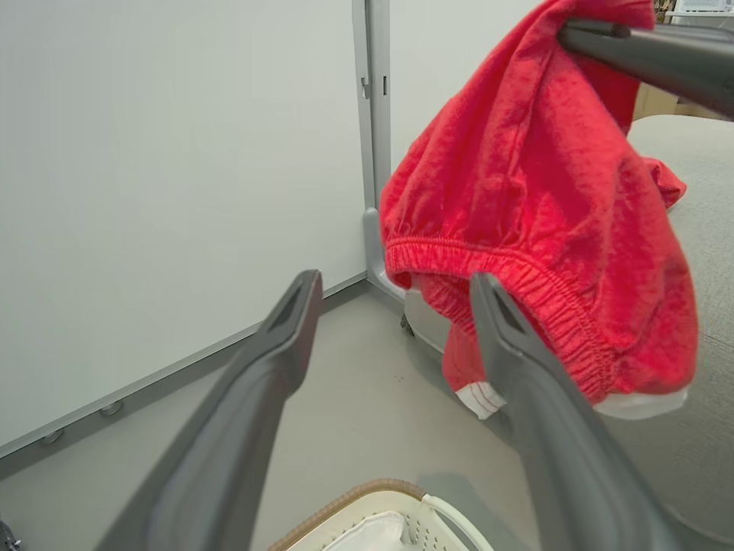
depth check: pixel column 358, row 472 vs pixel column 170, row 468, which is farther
Pixel column 358, row 472

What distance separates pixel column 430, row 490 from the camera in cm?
55.4 cm

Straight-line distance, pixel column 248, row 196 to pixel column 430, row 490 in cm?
55.1 cm

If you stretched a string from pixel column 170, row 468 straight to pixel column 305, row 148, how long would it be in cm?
67.6 cm

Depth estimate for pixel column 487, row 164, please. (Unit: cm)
14.9 cm

